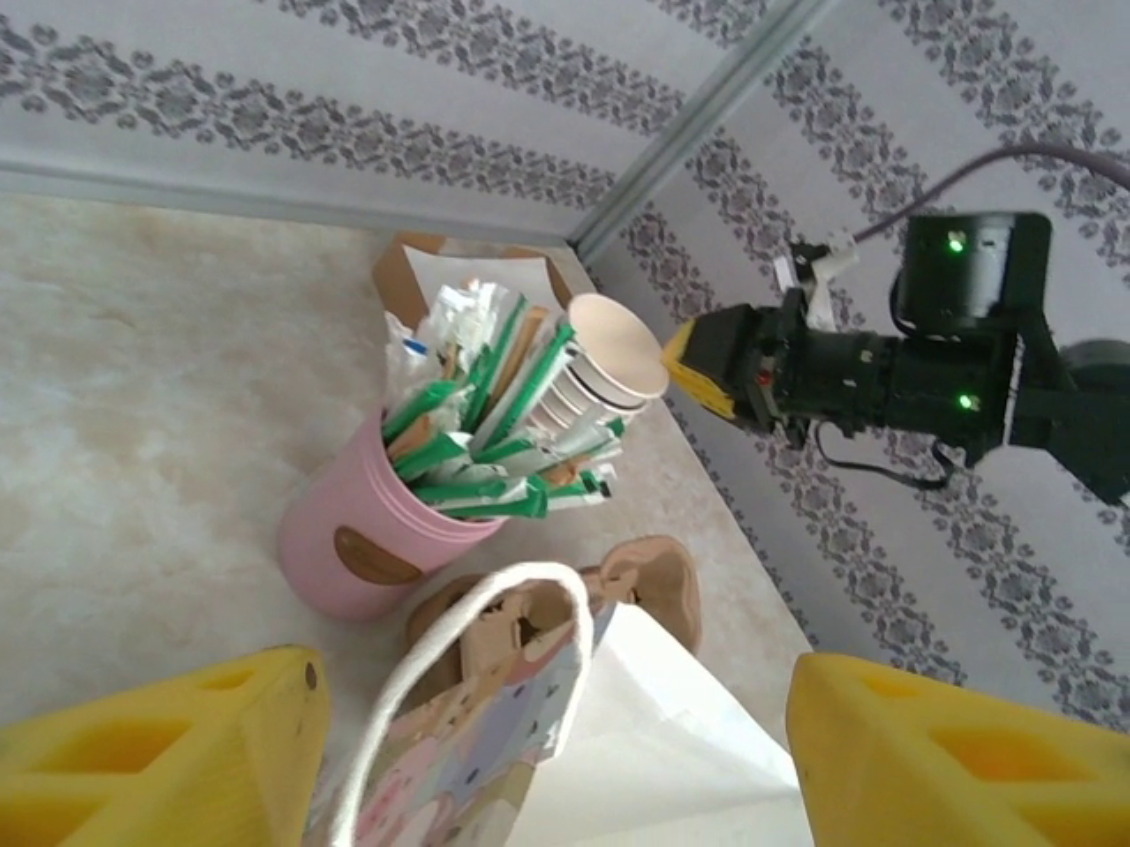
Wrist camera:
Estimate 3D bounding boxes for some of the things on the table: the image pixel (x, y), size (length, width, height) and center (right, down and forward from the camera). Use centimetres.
pink bucket: [357, 540], [9.4, 2.8, 14.5], [-12.7, 7.6, 42.4] cm

